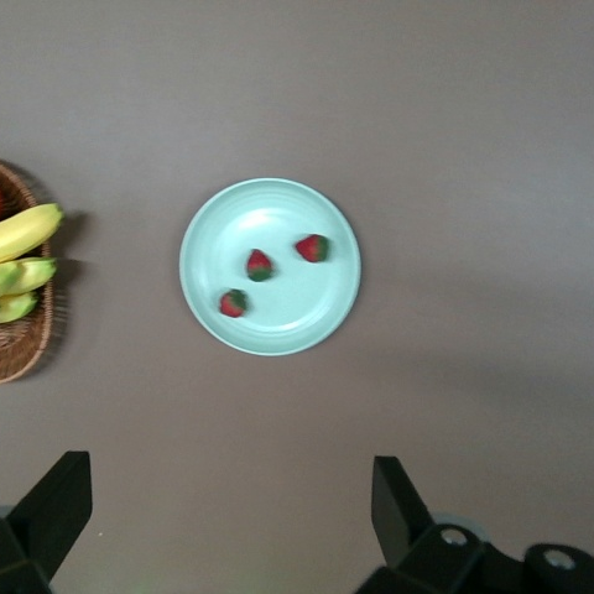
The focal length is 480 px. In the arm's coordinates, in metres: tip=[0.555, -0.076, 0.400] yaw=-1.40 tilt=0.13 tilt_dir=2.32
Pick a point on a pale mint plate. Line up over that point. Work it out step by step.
Pale mint plate: pixel (296, 308)
Where the gripper would land: (290, 301)
Error right in the image ≈ 0.007 m
Error up in the image ≈ -0.008 m
Image right, in the arm's axes = (cos(yaw), sin(yaw)) = (cos(-1.40), sin(-1.40)) = (0.170, -0.985)
Image up, in the arm's axes = (-sin(yaw), cos(yaw)) = (0.985, 0.170)
Move = error right × image right + error up × image up = 0.007 × (0.170, -0.985) + (-0.008) × (0.985, 0.170) = (-0.007, -0.008) m
Goal = tip + move = (0.555, -0.076) + (-0.007, -0.008) = (0.548, -0.084) m
Distance to move = √((-0.007)² + (-0.008)²) = 0.011 m
Lined up already (within 0.02 m)? 0.011 < 0.02, so yes
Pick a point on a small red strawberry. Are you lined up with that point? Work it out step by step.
Small red strawberry: pixel (314, 248)
Where the gripper would land: (290, 301)
Error right in the image ≈ 0.029 m
Error up in the image ≈ 0.063 m
Image right, in the arm's axes = (cos(yaw), sin(yaw)) = (cos(-1.40), sin(-1.40)) = (0.170, -0.985)
Image up, in the arm's axes = (-sin(yaw), cos(yaw)) = (0.985, 0.170)
Move = error right × image right + error up × image up = 0.029 × (0.170, -0.985) + 0.063 × (0.985, 0.170) = (0.067, -0.018) m
Goal = tip + move = (0.555, -0.076) + (0.067, -0.018) = (0.622, -0.094) m
Distance to move = √(0.067² + (-0.018)²) = 0.069 m
Lined up (within 0.02 m)? 0.069 ≥ 0.02, so no
